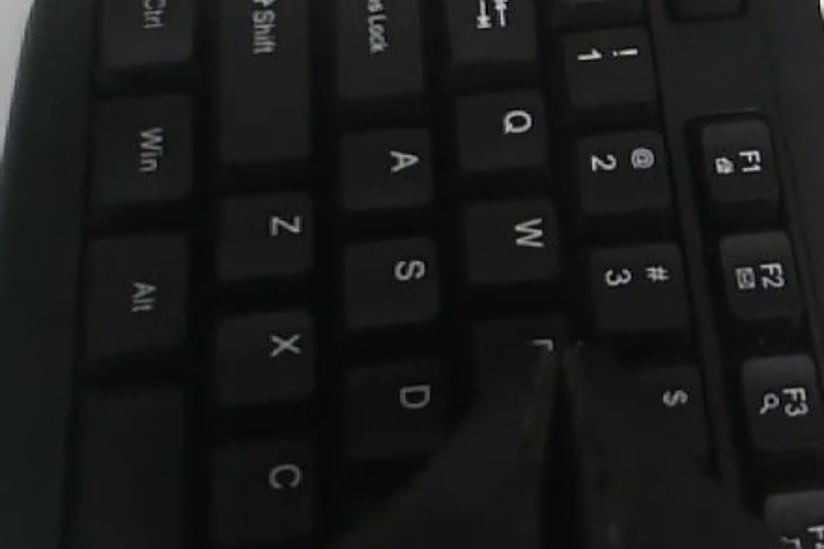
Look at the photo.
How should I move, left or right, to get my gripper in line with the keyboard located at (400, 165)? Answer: left
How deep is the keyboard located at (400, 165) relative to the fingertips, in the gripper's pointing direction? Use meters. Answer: 0.039
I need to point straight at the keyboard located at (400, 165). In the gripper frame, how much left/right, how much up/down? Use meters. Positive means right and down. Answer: (-0.024, -0.028)
